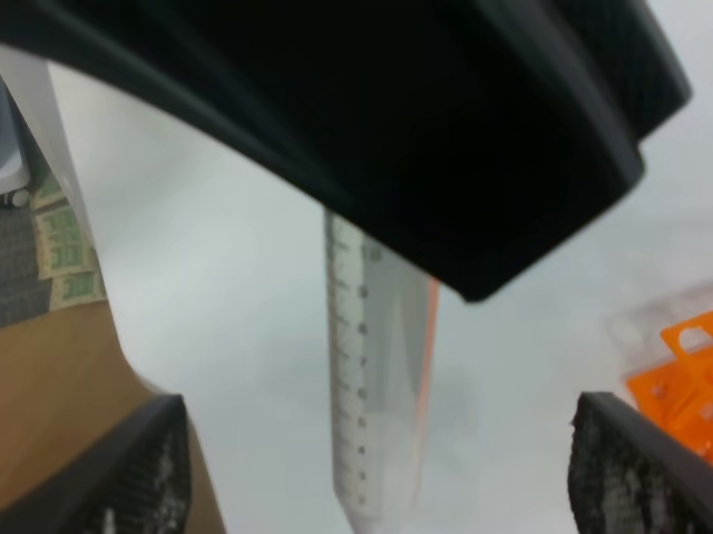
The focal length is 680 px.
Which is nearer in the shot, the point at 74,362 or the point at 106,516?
the point at 106,516

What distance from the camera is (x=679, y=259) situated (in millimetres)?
415

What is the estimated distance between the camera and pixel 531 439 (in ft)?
1.136

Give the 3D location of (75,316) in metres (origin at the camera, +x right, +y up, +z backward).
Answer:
(-0.479, -0.083, -1.157)

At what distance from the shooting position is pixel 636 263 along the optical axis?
41.3cm

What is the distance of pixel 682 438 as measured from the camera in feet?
1.111

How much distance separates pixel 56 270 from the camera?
118.9 centimetres

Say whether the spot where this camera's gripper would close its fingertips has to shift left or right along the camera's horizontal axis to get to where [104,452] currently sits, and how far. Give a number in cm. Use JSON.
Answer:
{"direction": "left", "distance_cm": 3.8}

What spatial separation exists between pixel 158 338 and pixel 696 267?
318 mm

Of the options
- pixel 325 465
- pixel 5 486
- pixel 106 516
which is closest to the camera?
pixel 106 516

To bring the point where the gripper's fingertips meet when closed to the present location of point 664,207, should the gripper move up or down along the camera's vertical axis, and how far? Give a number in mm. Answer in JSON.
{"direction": "up", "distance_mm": 69}

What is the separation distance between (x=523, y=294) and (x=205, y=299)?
0.184 metres

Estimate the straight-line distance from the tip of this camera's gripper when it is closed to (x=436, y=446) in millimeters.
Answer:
233

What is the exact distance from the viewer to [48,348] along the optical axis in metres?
1.123

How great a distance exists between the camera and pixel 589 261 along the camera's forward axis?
413 mm

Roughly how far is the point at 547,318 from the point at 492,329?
33 mm

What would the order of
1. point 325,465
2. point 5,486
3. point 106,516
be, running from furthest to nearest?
1. point 5,486
2. point 325,465
3. point 106,516

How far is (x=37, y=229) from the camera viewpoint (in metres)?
1.239

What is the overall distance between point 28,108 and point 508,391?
2.157 feet

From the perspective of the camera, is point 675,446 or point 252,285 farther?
point 252,285

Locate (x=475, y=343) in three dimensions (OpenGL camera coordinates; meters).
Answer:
(0.065, -0.042, -0.378)

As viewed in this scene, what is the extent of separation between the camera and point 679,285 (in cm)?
40.4

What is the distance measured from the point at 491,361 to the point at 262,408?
126mm

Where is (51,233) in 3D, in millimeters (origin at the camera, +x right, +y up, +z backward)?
(-554, 63, -1236)

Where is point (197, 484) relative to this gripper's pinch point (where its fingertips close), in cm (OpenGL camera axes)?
(-8.0, -7.4, -20.8)

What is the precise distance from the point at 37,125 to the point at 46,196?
54.2cm

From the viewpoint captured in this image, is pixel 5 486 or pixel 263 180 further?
pixel 5 486
